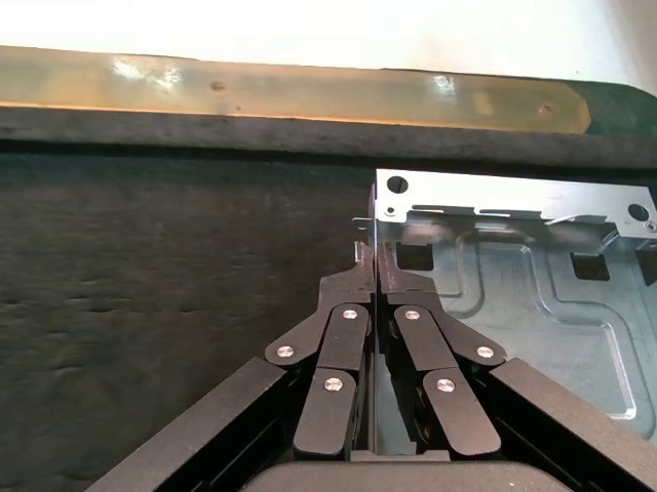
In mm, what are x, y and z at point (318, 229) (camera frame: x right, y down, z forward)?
(-5, -9, 243)

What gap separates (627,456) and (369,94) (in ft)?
0.823

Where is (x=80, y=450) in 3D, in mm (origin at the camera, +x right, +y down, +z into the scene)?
(-104, 86, 189)

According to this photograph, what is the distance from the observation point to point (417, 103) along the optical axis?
28.3 centimetres

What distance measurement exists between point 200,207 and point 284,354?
0.161 metres

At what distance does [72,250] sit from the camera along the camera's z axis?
22.8cm

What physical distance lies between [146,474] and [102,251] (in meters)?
0.182

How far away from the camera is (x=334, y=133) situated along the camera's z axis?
26.3cm

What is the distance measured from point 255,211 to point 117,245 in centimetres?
7.1

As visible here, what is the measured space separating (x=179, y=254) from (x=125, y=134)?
77 mm

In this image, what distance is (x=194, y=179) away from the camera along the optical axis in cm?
25.0

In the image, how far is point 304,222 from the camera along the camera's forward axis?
244mm

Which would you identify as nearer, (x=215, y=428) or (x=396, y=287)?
(x=215, y=428)

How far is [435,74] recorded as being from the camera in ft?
0.961

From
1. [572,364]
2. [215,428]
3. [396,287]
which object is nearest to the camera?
[215,428]

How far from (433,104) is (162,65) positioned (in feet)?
0.559

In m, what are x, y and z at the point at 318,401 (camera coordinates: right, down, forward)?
(-0.002, 0.030, 0.085)

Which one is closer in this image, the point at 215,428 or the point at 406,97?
the point at 215,428

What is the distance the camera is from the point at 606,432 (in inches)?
2.95

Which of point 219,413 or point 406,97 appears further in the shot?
point 406,97

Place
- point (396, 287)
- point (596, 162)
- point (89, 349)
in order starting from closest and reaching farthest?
point (396, 287) < point (89, 349) < point (596, 162)

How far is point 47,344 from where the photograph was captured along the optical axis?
0.680 feet

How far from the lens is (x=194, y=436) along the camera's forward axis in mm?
78
